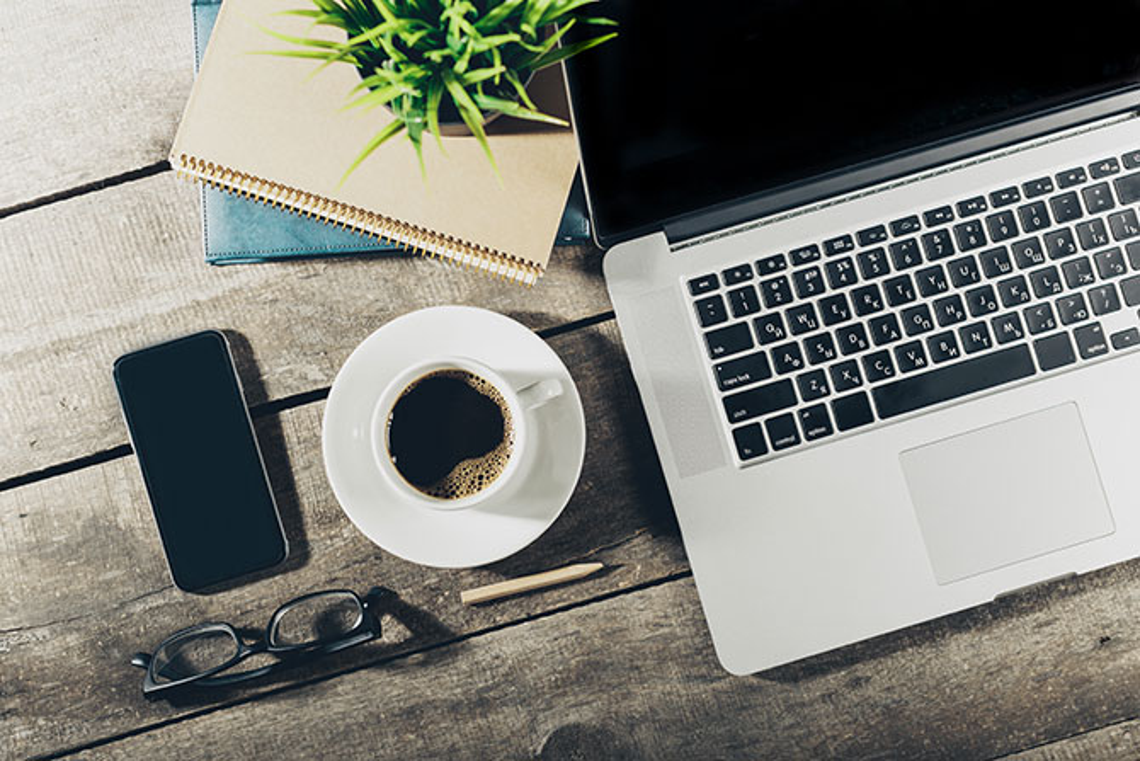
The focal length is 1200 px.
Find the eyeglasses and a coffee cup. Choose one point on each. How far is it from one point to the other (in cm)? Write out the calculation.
Eyeglasses: pixel (278, 639), depth ≈ 68.6 cm
Coffee cup: pixel (455, 431), depth ≈ 65.1 cm
Offset across the image ≈ 15.9 cm
Depth offset = 68.6 − 65.1 = 3.5 cm
Total distance = √(offset across the image² + depth offset²) = √(15.9² + 3.5²) = 16.3 cm
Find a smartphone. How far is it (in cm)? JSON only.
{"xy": [199, 460], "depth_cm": 66.6}
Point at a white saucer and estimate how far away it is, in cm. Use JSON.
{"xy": [506, 504], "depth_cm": 64.7}
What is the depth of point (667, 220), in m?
0.617
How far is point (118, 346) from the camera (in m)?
0.686
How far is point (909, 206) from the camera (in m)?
0.646
